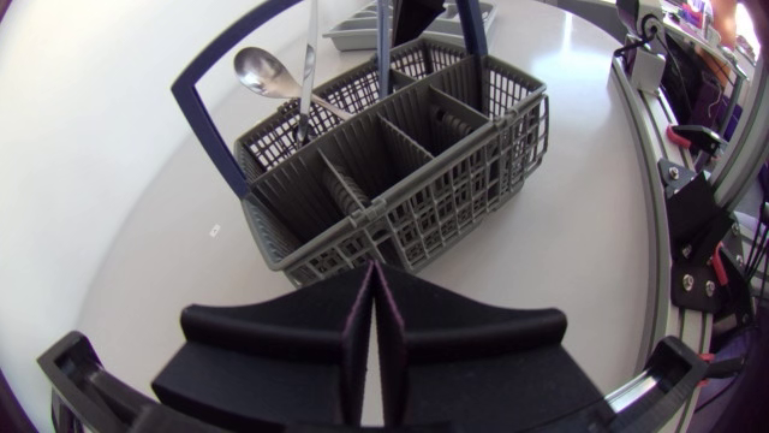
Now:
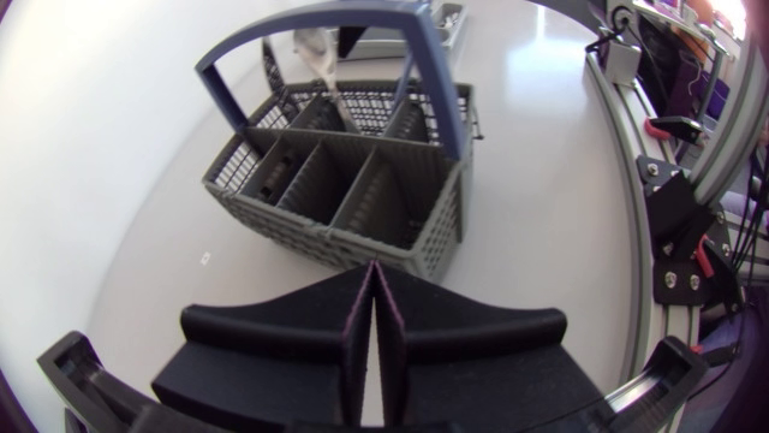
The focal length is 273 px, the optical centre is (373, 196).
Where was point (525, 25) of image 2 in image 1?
[552, 29]
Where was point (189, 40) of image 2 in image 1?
[215, 19]
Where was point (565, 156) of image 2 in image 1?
[588, 157]
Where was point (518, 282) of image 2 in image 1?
[537, 277]
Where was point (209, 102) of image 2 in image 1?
[232, 83]
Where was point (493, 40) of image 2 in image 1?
[521, 41]
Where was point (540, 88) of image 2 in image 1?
[565, 90]
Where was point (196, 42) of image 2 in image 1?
[223, 22]
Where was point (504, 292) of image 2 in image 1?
[522, 287]
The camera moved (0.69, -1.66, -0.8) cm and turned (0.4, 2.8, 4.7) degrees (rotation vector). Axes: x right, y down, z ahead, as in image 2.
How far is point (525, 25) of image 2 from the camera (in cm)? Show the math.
Same point in image 1: (552, 29)
Lens distortion: too large to triangulate
Depth by eye ≈ 47.4 cm
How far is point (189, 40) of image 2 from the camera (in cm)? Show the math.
Same point in image 1: (215, 19)
Lens distortion: too large to triangulate
Depth by eye ≈ 52.7 cm
